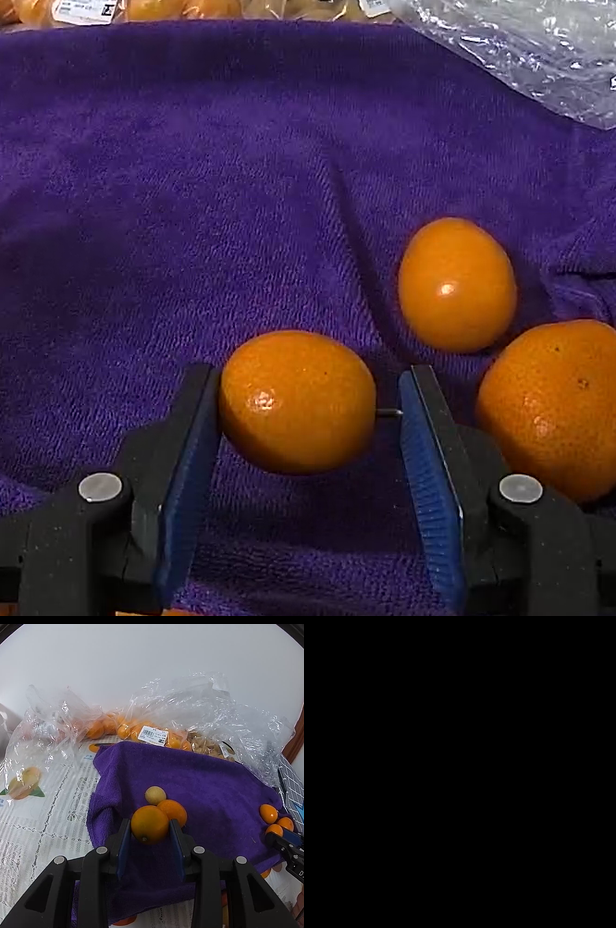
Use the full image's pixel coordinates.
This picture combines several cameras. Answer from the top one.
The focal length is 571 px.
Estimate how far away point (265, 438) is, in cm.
10.4
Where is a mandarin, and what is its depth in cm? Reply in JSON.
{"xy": [296, 399], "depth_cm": 10.5}
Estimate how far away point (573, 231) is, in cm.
15.7
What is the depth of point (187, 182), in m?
0.207
